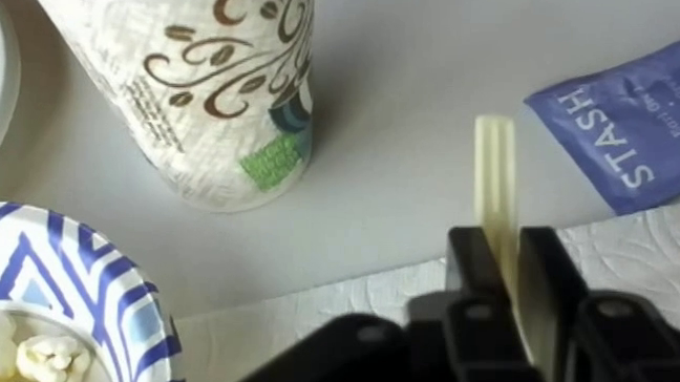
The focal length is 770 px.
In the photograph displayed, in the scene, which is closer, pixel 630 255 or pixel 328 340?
pixel 328 340

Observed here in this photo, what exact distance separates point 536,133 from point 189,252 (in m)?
0.137

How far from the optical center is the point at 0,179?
0.299 m

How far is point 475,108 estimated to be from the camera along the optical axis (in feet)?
0.992

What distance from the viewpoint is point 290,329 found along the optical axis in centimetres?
25.5

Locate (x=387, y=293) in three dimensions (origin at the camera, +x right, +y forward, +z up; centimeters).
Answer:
(1.6, 26.0, -3.5)

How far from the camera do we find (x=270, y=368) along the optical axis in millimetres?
113

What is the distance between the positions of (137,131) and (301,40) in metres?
0.060

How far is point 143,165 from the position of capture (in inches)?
11.75

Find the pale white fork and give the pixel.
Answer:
(494, 170)

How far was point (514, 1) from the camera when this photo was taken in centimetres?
33.5

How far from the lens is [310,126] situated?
0.275 m

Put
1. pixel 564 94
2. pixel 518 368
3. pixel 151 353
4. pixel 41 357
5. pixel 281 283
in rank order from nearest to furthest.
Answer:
pixel 518 368 → pixel 151 353 → pixel 41 357 → pixel 281 283 → pixel 564 94

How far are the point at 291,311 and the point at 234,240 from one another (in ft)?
0.116

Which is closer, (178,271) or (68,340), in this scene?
(68,340)

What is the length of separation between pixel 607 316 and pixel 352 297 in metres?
0.142

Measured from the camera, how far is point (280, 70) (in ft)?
0.747

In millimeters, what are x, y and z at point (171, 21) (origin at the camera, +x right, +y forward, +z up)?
(-42, 192, 42)
